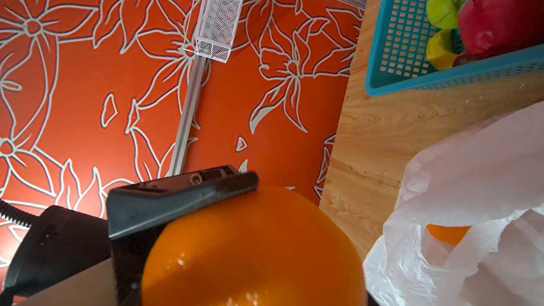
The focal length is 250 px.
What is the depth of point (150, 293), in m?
0.073
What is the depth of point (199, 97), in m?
0.711
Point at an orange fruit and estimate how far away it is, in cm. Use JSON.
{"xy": [254, 288], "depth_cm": 6.4}
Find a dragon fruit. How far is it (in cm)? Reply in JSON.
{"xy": [512, 13], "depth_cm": 26.1}
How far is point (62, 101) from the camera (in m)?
0.657
